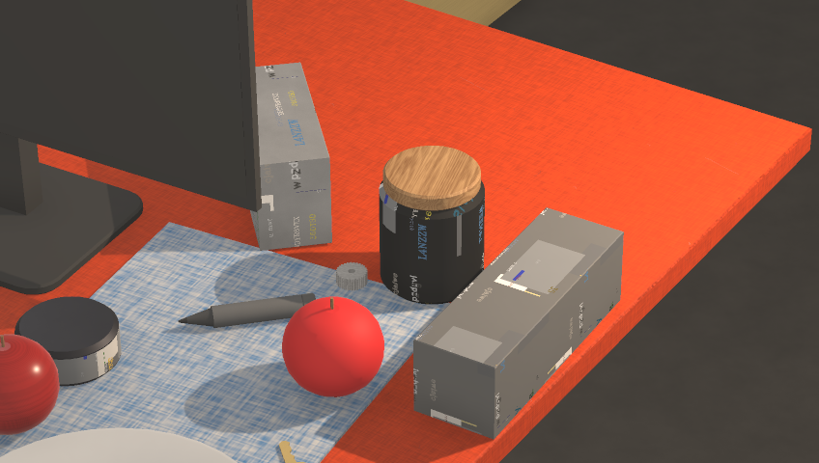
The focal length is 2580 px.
[INFO] depth to the can at pixel (x=74, y=337): 209cm.
[INFO] Euclidean distance the box at pixel (x=517, y=322) to the marker at pixel (x=249, y=312): 24cm.
[INFO] range to the surface at (x=482, y=203): 215cm.
[INFO] how much farther the surface at (x=263, y=20) is than the marker at pixel (x=249, y=312): 45cm.
[INFO] sensor-to-surface at (x=51, y=246) distance: 225cm.
[INFO] farthest of the surface at (x=577, y=136) and the box at pixel (x=517, y=322): The surface at (x=577, y=136).
